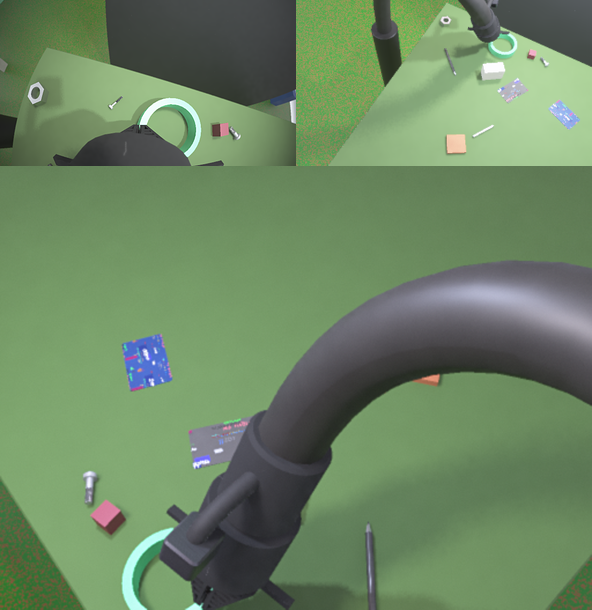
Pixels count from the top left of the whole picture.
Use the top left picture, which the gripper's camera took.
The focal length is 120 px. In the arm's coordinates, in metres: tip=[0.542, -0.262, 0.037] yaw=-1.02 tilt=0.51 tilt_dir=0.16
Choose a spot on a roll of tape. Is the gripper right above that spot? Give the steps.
Roll of tape: at (188, 116)
Spot straight below the gripper: (136, 127)
Offset right in the image: about 0.079 m
Offset up in the image: about 0.016 m
Image right, in the arm's axes = (cos(yaw), sin(yaw)) = (cos(-1.02), sin(-1.02)) = (0.523, -0.852)
Image up, in the arm's axes = (-sin(yaw), cos(yaw)) = (0.852, 0.523)
Move = offset right * image right + offset up * image up = 0.079 * (0.523, -0.852) + 0.016 * (0.852, 0.523) = (0.055, -0.059) m
Goal = tip + move = (0.542, -0.262) + (0.055, -0.059) = (0.597, -0.321) m
Distance to move = sqrt(0.055^2 + (-0.059)^2) = 0.081 m
Lined up (within 0.02 m)? 0.081 >= 0.02, so no
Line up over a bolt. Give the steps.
Bolt: at (115, 102)
Spot straight below the gripper: (136, 127)
Offset right in the image: about -0.032 m
Offset up in the image: about 0.035 m
Image right, in the arm's axes = (cos(yaw), sin(yaw)) = (cos(-1.02), sin(-1.02)) = (0.523, -0.852)
Image up, in the arm's axes = (-sin(yaw), cos(yaw)) = (0.852, 0.523)
Move = offset right * image right + offset up * image up = -0.032 * (0.523, -0.852) + 0.035 * (0.852, 0.523) = (0.013, 0.046) m
Goal = tip + move = (0.542, -0.262) + (0.013, 0.046) = (0.555, -0.216) m
Distance to move = sqrt(0.013^2 + 0.046^2) = 0.048 m
Lined up to begin with (within 0.02 m)? 0.048 >= 0.02, so no
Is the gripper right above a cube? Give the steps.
Cube: at (220, 129)
Spot straight below the gripper: (136, 127)
Offset right in the image: about 0.139 m
Offset up in the image: about -0.011 m
Image right, in the arm's axes = (cos(yaw), sin(yaw)) = (cos(-1.02), sin(-1.02)) = (0.523, -0.852)
Image up, in the arm's axes = (-sin(yaw), cos(yaw)) = (0.852, 0.523)
Move = offset right * image right + offset up * image up = 0.139 * (0.523, -0.852) + (-0.011) * (0.852, 0.523) = (0.063, -0.124) m
Goal = tip + move = (0.542, -0.262) + (0.063, -0.124) = (0.605, -0.386) m
Distance to move = sqrt(0.063^2 + (-0.124)^2) = 0.139 m
Lined up (within 0.02 m)? 0.139 >= 0.02, so no
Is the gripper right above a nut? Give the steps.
Nut: at (34, 93)
Spot straight below the gripper: (136, 127)
Offset right in the image: about -0.175 m
Offset up in the image: about 0.034 m
Image right, in the arm's axes = (cos(yaw), sin(yaw)) = (cos(-1.02), sin(-1.02)) = (0.523, -0.852)
Image up, in the arm's axes = (-sin(yaw), cos(yaw)) = (0.852, 0.523)
Move = offset right * image right + offset up * image up = -0.175 * (0.523, -0.852) + 0.034 * (0.852, 0.523) = (-0.063, 0.167) m
Goal = tip + move = (0.542, -0.262) + (-0.063, 0.167) = (0.479, -0.095) m
Distance to move = sqrt((-0.063)^2 + 0.167^2) = 0.178 m
Lined up (within 0.02 m)? 0.178 >= 0.02, so no
